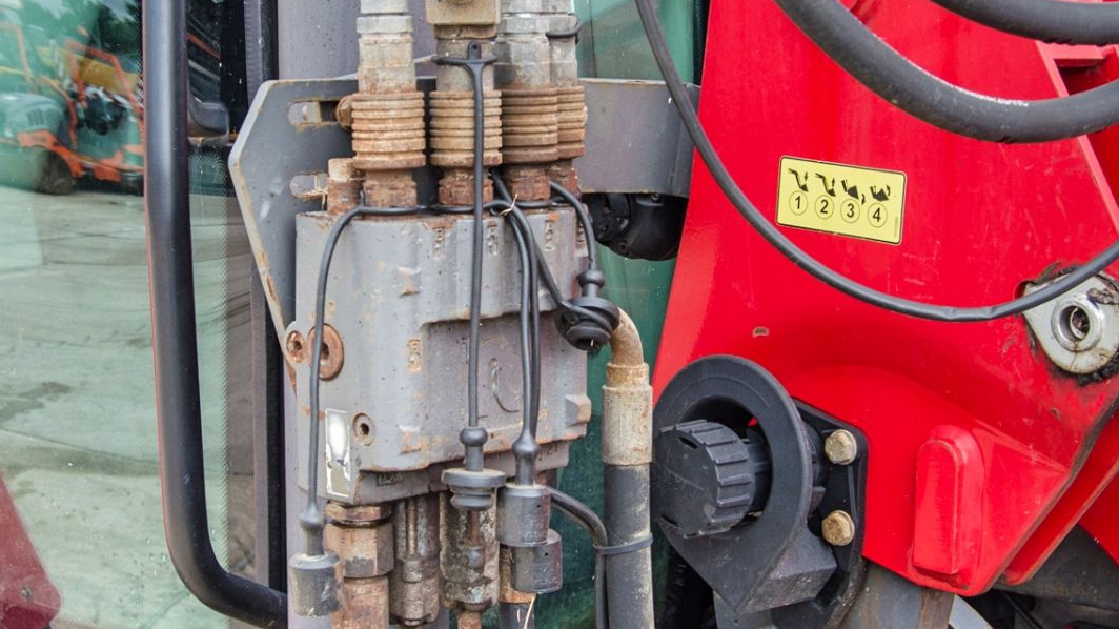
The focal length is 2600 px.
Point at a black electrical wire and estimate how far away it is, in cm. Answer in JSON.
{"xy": [479, 261], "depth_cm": 153.0}
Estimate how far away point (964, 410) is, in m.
1.633
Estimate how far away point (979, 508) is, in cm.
161.0
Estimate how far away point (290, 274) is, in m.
1.632
